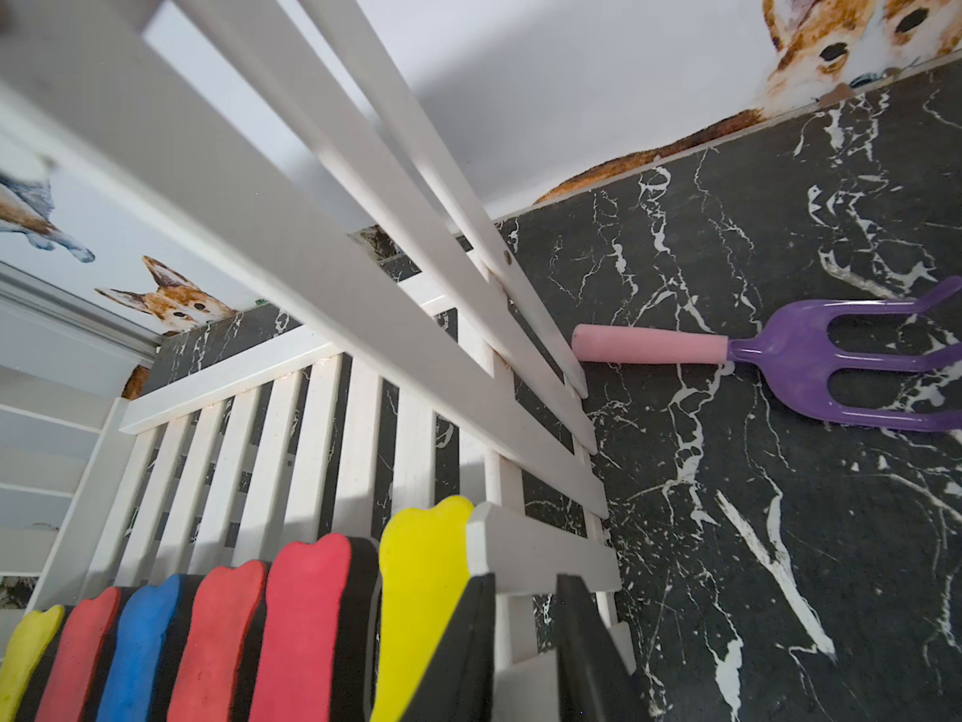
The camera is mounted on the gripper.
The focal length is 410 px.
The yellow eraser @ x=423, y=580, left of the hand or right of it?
Left

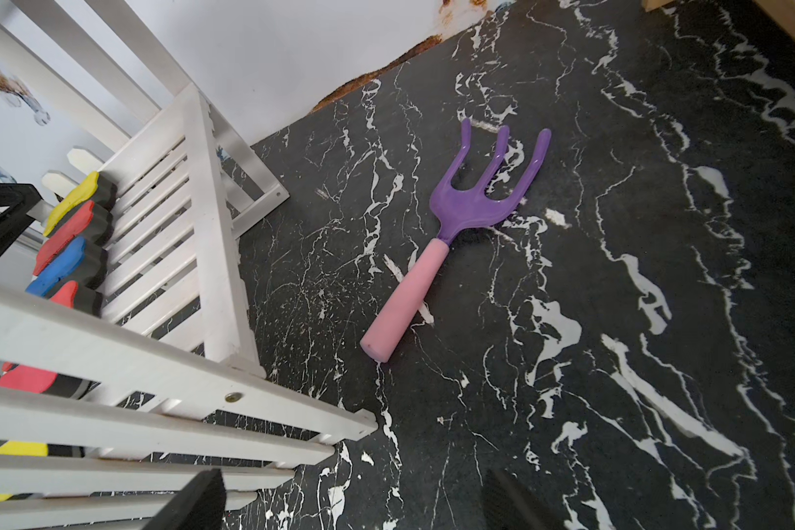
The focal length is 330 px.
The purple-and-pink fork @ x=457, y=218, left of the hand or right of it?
Right

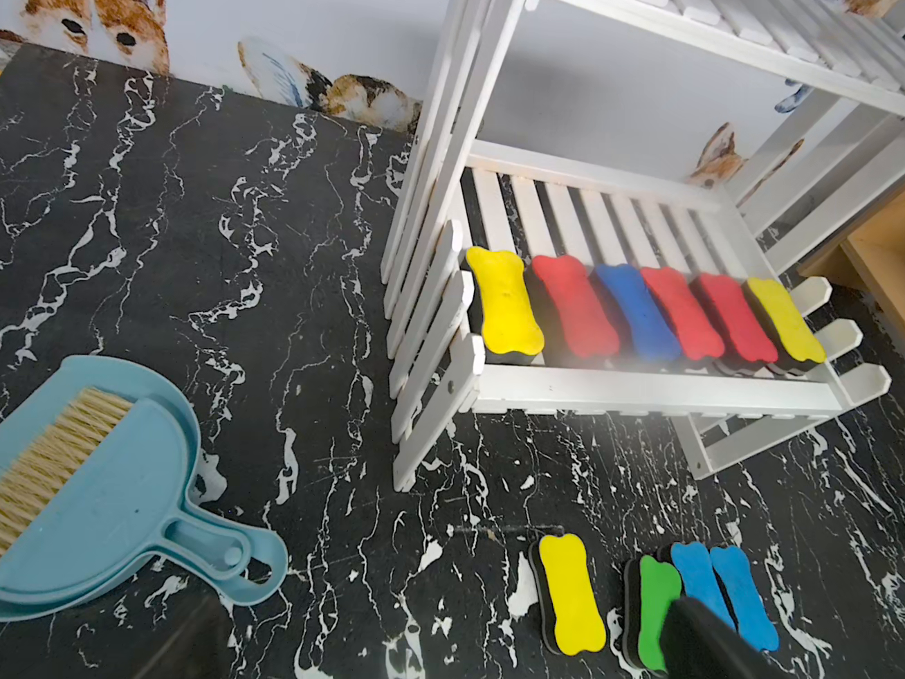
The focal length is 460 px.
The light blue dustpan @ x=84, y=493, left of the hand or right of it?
Left

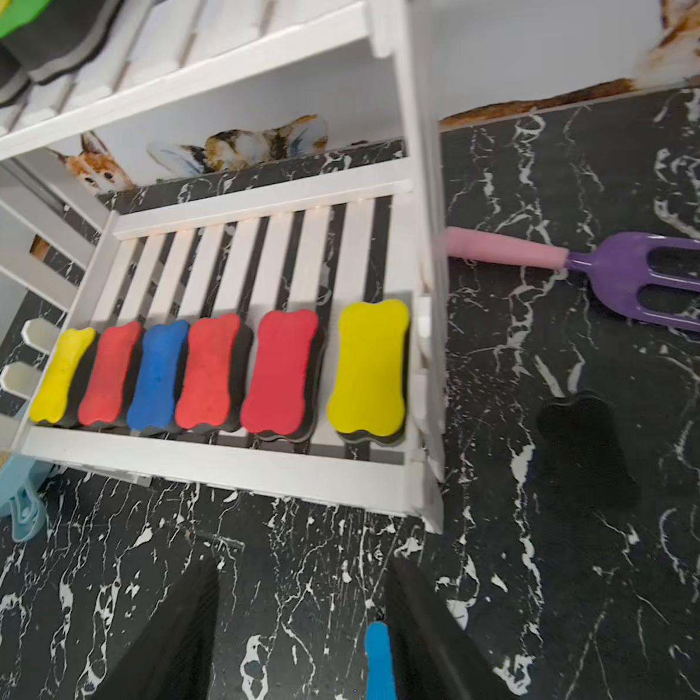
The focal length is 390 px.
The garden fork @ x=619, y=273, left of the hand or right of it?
Right

